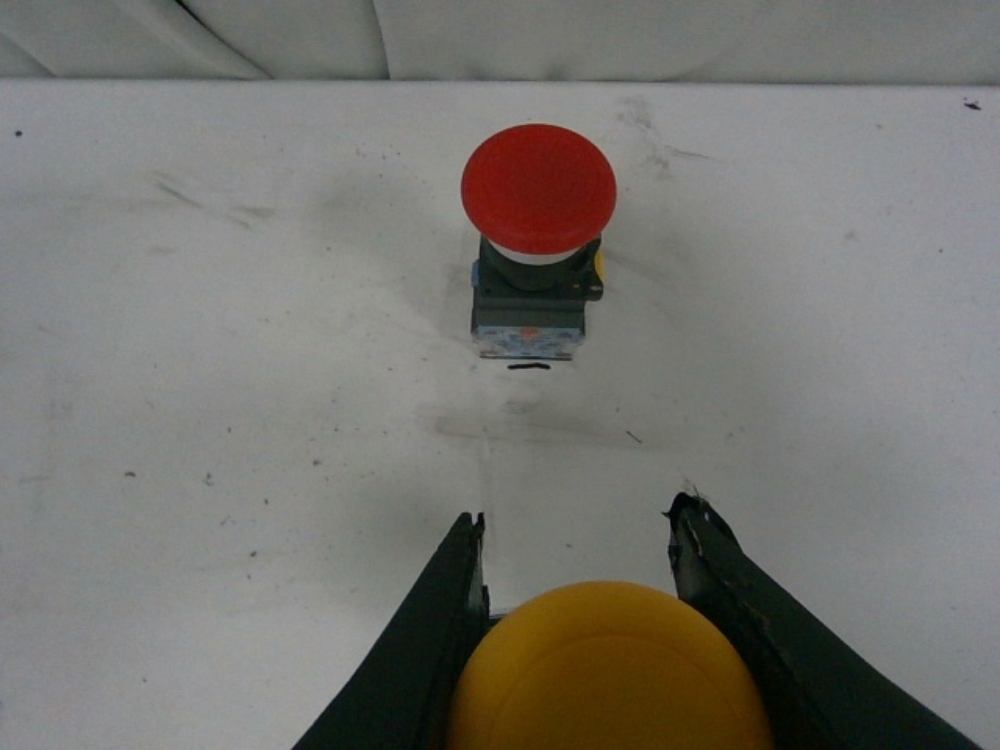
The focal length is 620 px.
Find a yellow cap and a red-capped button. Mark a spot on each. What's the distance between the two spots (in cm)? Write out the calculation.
Yellow cap: at (605, 664), depth ≈ 6.6 cm
Red-capped button: at (536, 180), depth ≈ 15.5 cm
Offset in the image plane ≈ 8.0 cm
Depth offset = 15.5 - 6.6 = 8.9 cm
Total distance = √(offset in the image plane² + depth offset²) = √(8.0² + 8.9²) = 12.0 cm
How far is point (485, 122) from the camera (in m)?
0.255
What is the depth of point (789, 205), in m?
0.243
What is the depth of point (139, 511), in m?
0.197
